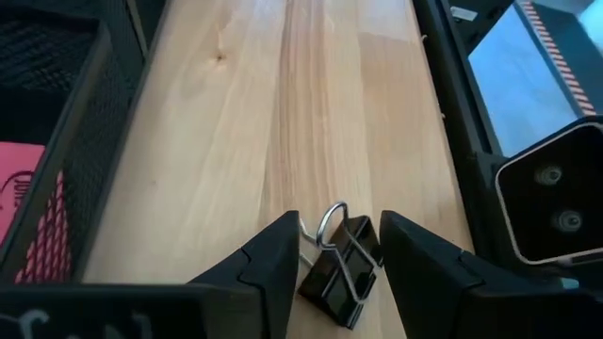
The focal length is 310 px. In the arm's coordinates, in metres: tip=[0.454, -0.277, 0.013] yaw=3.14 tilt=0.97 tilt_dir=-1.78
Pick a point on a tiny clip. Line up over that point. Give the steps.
Tiny clip: pixel (337, 282)
Where the gripper would land: (317, 243)
Gap right in the image ≈ 0.004 m
Gap up in the image ≈ -0.018 m
Image right, in the arm's axes = (cos(yaw), sin(yaw)) = (cos(3.14), sin(3.14)) = (-1.000, 0.002)
Image up, in the arm's axes = (-sin(yaw), cos(yaw)) = (-0.002, -1.000)
Move = gap right · image right + gap up · image up = 0.004 · (-1.000, 0.002) + (-0.018) · (-0.002, -1.000) = (-0.004, 0.018) m
Goal = tip + move = (0.454, -0.277) + (-0.004, 0.018) = (0.450, -0.259) m
Distance to move = √((-0.004)² + 0.018²) = 0.018 m
Lined up already (within 0.02 m)? 0.018 < 0.02, so yes
